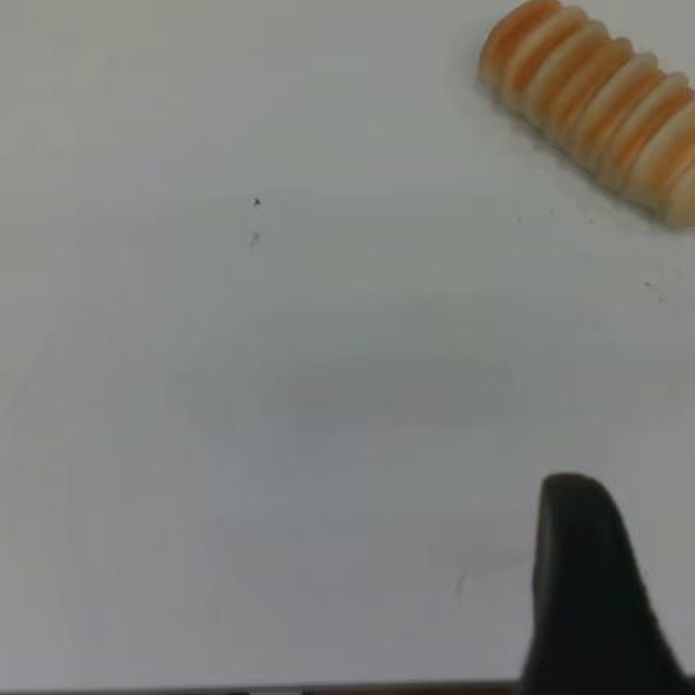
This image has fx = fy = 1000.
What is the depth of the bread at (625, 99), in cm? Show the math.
Real span ≈ 5.9 cm
Edges: (581, 166), (653, 58)
Span in pixels = √((653 - 581)² + (166 - 58)²) = 130 px
Distance from the camera = focal length × real span / span in pixels = 1000 × 5.9 / 130 = 45.4 cm
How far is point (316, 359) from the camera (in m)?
0.445
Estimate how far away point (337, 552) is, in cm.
40.0
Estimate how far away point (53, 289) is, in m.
0.469
